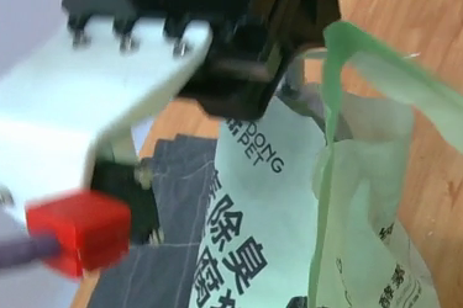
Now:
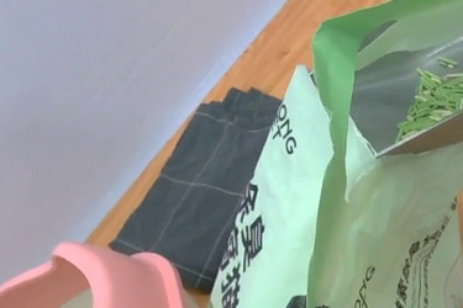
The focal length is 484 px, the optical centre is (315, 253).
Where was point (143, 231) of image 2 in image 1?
[106, 307]
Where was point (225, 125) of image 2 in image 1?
[159, 178]
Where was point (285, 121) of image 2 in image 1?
moved
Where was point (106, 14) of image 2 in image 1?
hidden
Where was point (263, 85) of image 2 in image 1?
[187, 129]
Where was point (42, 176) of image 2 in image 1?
out of view
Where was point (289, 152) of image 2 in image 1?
moved
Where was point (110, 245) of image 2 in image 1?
out of view
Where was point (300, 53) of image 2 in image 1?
hidden
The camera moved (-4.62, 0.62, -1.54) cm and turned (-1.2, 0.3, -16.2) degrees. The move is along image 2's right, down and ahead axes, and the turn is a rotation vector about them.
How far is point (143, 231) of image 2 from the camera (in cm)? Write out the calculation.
Match in image 1: (106, 307)
Lens distortion: small
Corrected for the turn = (106, 307) rotated by (1.2, -0.3, 16.2) degrees = (98, 236)
Shift in x = 98 - 143 = -45 px
Pixels from centre = 98 - 315 = -217 px
Depth = (focal length × move right - pixels from centre × move ahead) / shift = (484 × (-4.62) - (-217) × (-1.54)) / (-45) = (-2236.08 - 334.18) / (-45) = -2570.26 / (-45) = 57.1 cm
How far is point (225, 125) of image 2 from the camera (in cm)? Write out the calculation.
Match in image 1: (159, 178)
Lens distortion: small
Corrected for the turn = (159, 178) rotated by (1.2, -0.3, 16.2) degrees = (184, 126)
Shift in x = 184 - 225 = -41 px
Pixels from centre = 184 - 315 = -131 px
Depth = (focal length × move right - pixels from centre × move ahead) / shift = (484 × (-4.62) - (-131) × (-1.54)) / (-41) = (-2236.08 - 201.74) / (-41) = -2437.82 / (-41) = 59.5 cm
